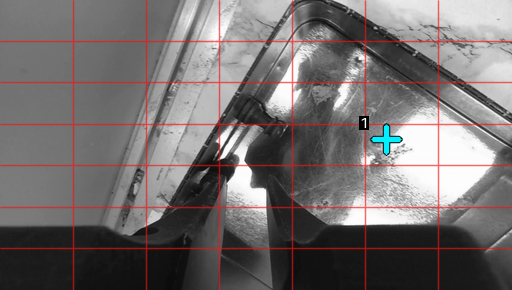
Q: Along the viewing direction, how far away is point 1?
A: 156 millimeters
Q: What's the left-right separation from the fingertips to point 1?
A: 84 millimeters right
